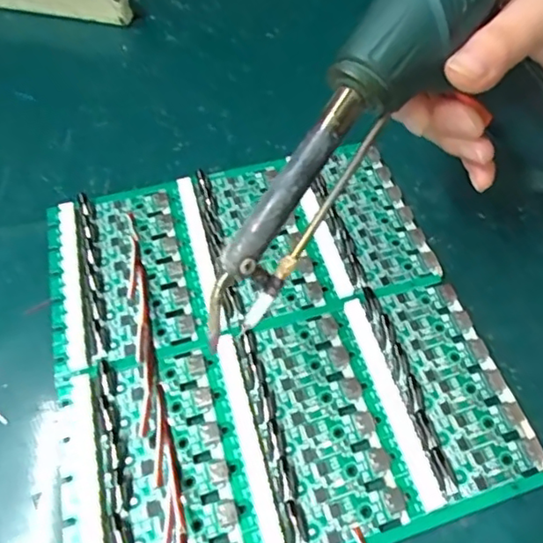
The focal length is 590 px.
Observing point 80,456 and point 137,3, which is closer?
point 80,456

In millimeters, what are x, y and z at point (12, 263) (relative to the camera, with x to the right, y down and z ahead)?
(-133, -6, 319)

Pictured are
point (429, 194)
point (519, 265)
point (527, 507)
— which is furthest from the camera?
point (429, 194)

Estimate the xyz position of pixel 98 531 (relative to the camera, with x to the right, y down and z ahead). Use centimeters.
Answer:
(-6.4, 9.6, 24.2)

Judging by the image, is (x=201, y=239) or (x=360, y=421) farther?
(x=201, y=239)

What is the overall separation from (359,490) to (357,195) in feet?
0.51

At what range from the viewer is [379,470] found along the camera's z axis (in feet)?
0.82

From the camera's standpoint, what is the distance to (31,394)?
280 mm

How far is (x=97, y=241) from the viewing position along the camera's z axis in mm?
319

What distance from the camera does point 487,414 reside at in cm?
25.9

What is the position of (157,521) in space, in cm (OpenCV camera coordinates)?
(-4.3, 9.5, 24.4)

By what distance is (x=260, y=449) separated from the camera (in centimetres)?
25.5

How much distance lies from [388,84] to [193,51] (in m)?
0.24

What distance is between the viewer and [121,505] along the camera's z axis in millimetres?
248

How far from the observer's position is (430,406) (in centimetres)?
26.3

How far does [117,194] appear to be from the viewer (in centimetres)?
33.6

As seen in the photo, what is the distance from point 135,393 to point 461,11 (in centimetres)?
21.2

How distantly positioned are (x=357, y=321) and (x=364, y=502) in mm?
79

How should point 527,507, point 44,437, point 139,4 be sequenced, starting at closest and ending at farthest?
1. point 527,507
2. point 44,437
3. point 139,4

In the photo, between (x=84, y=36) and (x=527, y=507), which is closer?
(x=527, y=507)

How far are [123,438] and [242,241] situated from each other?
106mm

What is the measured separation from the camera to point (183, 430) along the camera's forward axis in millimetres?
263
